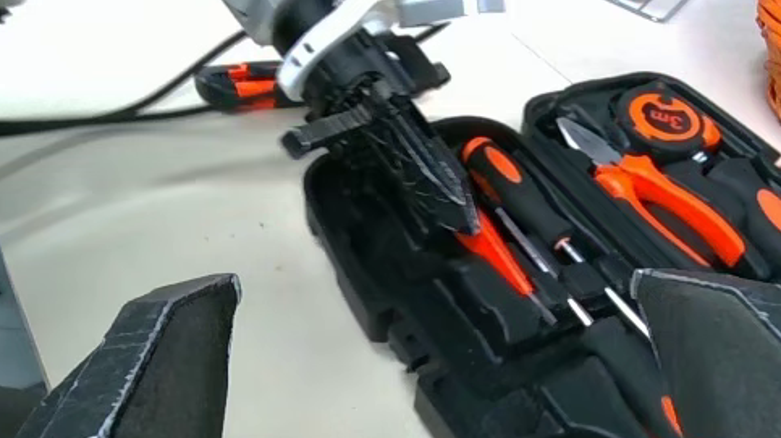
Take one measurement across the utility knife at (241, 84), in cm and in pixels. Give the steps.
Actual size ≈ 2.8 cm
Endpoints: (240, 64), (244, 110)
Size in the image = √((244 - 240)² + (110 - 64)²) = 46 px
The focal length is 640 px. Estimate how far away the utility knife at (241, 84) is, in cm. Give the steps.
Depth = focal length × actual size / size in the image = 640 × 2.8 / 46 = 39.0 cm
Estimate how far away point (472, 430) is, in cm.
24.7
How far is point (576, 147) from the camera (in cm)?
37.1
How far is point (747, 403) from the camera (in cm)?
7.2
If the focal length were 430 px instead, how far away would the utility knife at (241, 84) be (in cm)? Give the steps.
Depth = focal length × actual size / size in the image = 430 × 2.8 / 46 = 26.2 cm
